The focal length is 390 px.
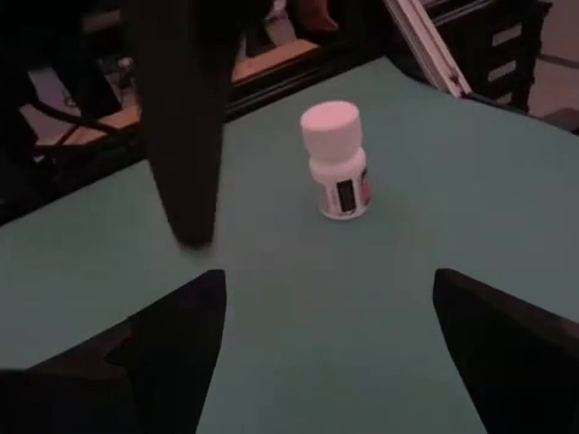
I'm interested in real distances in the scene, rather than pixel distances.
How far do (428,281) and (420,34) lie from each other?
0.817ft

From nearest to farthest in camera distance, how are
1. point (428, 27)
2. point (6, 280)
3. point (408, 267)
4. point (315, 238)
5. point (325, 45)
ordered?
point (408, 267) < point (315, 238) < point (6, 280) < point (428, 27) < point (325, 45)

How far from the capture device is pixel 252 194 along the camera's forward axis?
288mm

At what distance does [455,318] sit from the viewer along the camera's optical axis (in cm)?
9.4

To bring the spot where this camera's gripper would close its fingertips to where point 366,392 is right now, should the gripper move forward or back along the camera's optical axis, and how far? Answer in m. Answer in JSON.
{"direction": "forward", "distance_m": 0.057}

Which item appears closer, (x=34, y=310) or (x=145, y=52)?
(x=145, y=52)

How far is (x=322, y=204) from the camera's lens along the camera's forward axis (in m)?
0.247

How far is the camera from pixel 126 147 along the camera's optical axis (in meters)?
0.364

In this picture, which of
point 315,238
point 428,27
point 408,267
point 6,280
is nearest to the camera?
point 408,267

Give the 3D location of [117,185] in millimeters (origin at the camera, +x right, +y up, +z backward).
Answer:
(-148, 28, -340)

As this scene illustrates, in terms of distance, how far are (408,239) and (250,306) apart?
97 mm

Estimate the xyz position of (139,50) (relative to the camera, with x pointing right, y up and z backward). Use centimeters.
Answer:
(-2.7, 3.0, -7.1)

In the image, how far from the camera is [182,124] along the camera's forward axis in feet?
0.230

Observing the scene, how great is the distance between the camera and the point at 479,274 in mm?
195

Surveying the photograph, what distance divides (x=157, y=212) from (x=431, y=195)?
196 mm

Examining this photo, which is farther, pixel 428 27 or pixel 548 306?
pixel 428 27

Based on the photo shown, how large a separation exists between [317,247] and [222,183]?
0.110 m

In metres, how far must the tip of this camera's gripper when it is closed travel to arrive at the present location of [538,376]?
0.054

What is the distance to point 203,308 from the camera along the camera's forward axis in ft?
0.286

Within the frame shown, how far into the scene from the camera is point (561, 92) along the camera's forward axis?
170.2 centimetres

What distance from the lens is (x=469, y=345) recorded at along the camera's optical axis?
0.287 ft

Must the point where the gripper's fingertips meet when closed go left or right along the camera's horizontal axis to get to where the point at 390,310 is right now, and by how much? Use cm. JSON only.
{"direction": "right", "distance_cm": 3.8}

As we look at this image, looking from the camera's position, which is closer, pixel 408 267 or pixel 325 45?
pixel 408 267

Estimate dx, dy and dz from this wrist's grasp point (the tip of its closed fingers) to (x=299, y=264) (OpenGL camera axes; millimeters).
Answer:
(-6, -8, -118)

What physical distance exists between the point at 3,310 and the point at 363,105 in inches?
12.41

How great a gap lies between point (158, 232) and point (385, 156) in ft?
0.567

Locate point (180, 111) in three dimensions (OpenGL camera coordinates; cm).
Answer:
(-1.9, 1.9, -7.0)
